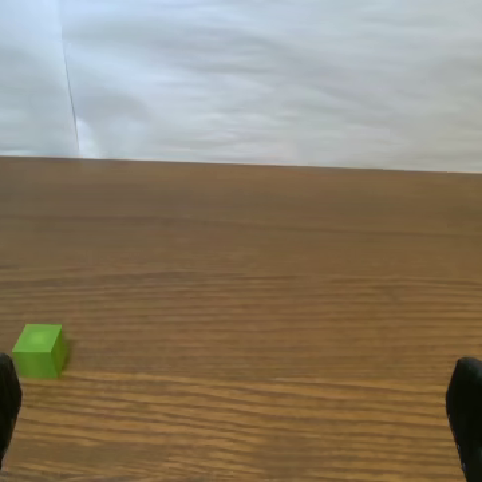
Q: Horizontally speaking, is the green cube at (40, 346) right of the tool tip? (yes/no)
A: No.
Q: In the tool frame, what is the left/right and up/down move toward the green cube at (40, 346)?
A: Left: 0.133 m, then down: 0.128 m.
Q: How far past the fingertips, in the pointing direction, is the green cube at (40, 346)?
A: Roughly 0.155 m.
